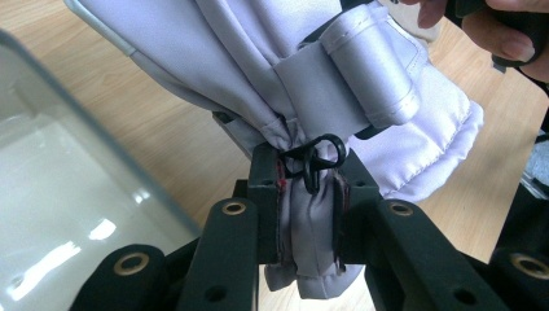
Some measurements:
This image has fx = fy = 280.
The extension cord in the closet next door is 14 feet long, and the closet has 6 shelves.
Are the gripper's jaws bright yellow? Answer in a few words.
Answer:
No, they're black
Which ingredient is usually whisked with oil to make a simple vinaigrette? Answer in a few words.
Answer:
Vinegar
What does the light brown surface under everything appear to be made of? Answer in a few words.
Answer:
Wood or wood-look laminate
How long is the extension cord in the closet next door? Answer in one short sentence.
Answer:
The extension cord is 14 feet long.
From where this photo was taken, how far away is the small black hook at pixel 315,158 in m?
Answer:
0.088
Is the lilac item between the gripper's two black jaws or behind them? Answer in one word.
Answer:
Between
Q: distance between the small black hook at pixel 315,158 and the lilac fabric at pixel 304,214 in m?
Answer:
0.018
